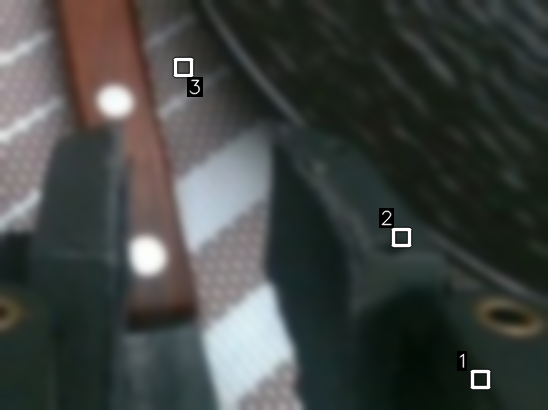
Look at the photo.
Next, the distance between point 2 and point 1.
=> About 16 millimeters.
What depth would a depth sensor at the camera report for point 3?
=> About 146 millimeters.
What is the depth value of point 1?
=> About 69 millimeters.
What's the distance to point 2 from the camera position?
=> About 80 millimeters.
